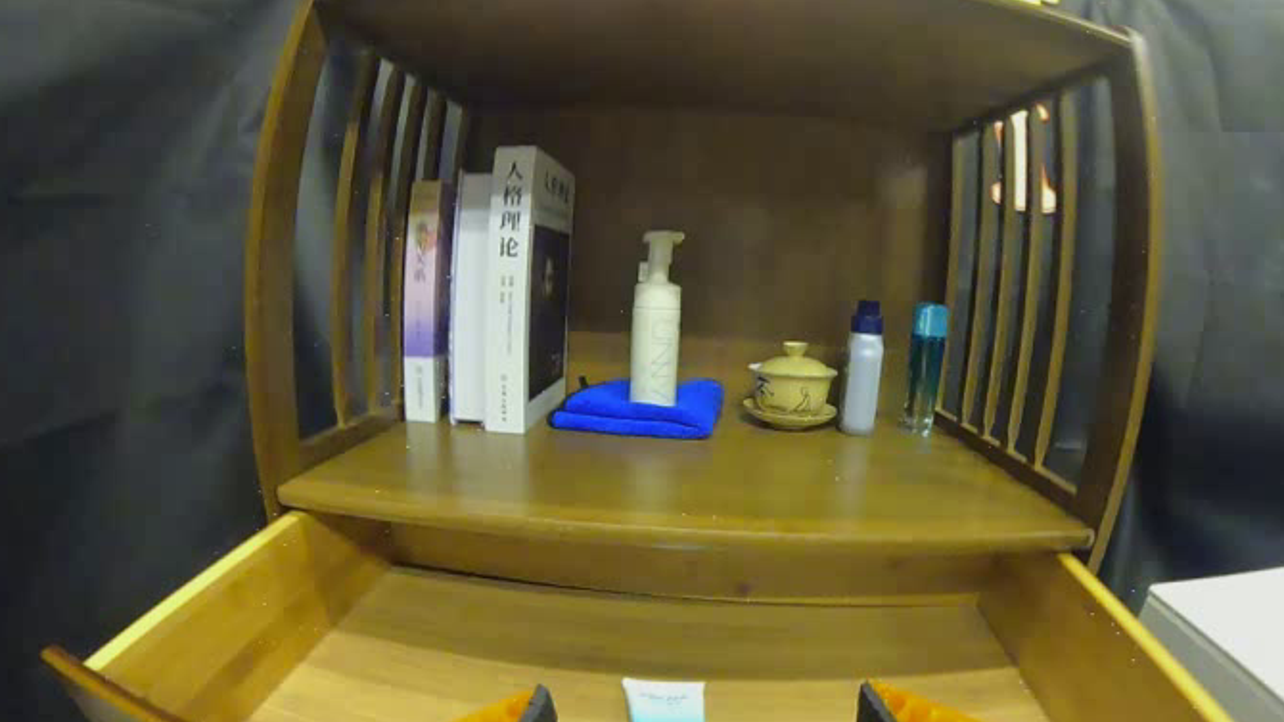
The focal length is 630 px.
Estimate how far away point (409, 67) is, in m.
0.405
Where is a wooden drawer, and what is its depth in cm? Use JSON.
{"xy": [321, 650], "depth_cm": 32.7}
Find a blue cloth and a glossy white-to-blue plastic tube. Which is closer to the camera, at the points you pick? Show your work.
Blue cloth: at (600, 410), depth ≈ 50.9 cm
Glossy white-to-blue plastic tube: at (669, 701), depth ≈ 30.3 cm
Depths: 30.3 < 50.9
Closer: glossy white-to-blue plastic tube
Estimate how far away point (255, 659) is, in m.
0.263
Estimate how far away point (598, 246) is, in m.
0.603
